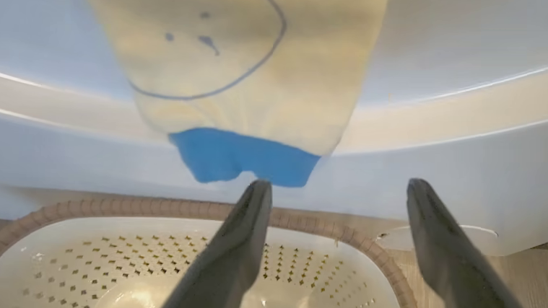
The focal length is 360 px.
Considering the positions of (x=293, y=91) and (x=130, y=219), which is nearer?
(x=293, y=91)

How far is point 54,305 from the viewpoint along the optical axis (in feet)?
1.07

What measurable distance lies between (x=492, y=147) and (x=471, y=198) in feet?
0.24

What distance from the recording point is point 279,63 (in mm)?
133

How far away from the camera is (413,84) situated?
0.463 feet

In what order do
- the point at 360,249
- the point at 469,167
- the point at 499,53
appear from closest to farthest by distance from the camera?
the point at 499,53, the point at 469,167, the point at 360,249

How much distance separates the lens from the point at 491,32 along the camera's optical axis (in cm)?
11.1

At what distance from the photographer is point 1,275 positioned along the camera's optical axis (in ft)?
0.91

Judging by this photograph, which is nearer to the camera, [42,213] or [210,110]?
[210,110]

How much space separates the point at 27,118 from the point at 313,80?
0.15 meters

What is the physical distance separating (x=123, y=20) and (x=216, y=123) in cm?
5.3

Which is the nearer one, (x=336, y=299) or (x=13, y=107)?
(x=13, y=107)

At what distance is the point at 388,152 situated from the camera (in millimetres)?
167

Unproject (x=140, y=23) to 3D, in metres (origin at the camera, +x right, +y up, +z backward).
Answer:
(-0.046, 0.045, -0.129)

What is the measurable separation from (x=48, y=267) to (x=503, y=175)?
13.18 inches

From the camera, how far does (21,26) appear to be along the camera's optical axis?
0.505 ft

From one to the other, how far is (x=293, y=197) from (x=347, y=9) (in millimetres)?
156

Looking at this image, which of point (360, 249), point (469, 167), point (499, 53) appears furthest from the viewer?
point (360, 249)

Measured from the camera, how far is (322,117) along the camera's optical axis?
14.9 centimetres

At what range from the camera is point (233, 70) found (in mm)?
139

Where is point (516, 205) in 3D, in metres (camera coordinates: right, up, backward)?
(0.159, -0.036, -0.209)

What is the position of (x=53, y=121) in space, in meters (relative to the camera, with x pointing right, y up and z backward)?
(-0.107, 0.016, -0.192)

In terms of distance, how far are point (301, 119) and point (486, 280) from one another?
100 mm
